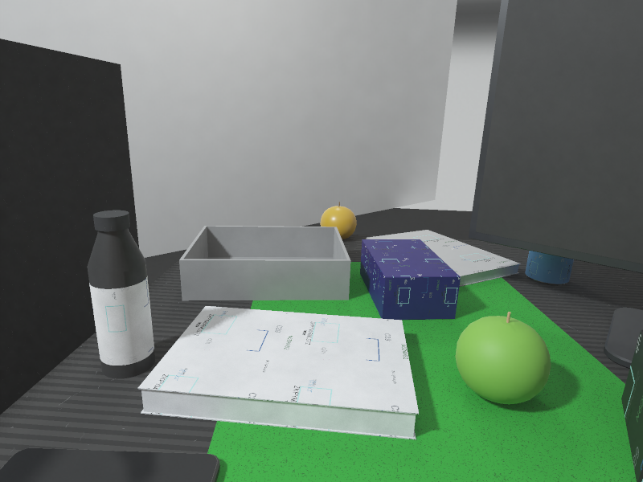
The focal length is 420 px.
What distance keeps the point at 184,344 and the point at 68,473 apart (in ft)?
0.492

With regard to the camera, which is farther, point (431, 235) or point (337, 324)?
point (431, 235)

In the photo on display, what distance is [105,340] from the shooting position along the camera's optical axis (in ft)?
1.321

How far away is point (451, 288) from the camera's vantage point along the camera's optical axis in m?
0.542

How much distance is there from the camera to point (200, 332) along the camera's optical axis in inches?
17.82

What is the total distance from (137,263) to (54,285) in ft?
1.341

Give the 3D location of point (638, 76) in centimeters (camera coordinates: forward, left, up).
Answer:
(46.2, -34.8, 18.0)

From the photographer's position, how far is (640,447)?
31.8 centimetres

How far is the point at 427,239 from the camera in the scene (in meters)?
0.844

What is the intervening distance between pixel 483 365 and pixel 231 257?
1.627 feet

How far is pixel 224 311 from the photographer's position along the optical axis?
501 mm

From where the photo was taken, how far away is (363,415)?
1.140 ft

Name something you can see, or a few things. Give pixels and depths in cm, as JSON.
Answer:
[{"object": "book", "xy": [288, 373], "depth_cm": 38.7}, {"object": "bin", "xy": [265, 272], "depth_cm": 58.2}, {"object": "box", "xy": [408, 280], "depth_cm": 53.4}, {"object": "bottle", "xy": [120, 298], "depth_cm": 39.1}]

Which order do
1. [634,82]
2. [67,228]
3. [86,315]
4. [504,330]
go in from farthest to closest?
[86,315], [67,228], [634,82], [504,330]

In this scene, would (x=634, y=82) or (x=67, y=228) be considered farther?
(x=67, y=228)

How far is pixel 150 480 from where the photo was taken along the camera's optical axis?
11.50 inches

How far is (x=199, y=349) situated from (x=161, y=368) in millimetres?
43

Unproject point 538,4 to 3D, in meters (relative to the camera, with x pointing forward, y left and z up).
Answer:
(0.505, -0.261, 0.284)
